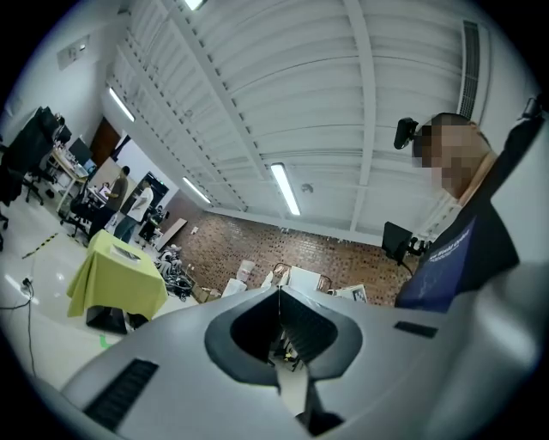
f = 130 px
[request] How far away from the viewer does pixel (255, 205) sit? Use meters.
[reply] Somewhere near 3.99m.
[request] Find the distance between pixel (169, 276) and the camera. Use meters.
[reply] Around 2.48m.
[request] Which is farther away in this picture, pixel (262, 273) or pixel (324, 107)?
[reply] That's pixel (262, 273).
[request] Give the depth of pixel (278, 106) relative to the camera. Use meters.
[reply] It's roughly 1.34m from the lens.
[request] is pixel (225, 176) further away than 5m from cam
[reply] No.
[request] How far away from the viewer does pixel (333, 192) sit? Use meters.
[reply] Close to 2.26m.
[request] what's the real distance pixel (225, 176) to pixel (169, 276)
Use meters.
[reply] Around 2.89m.
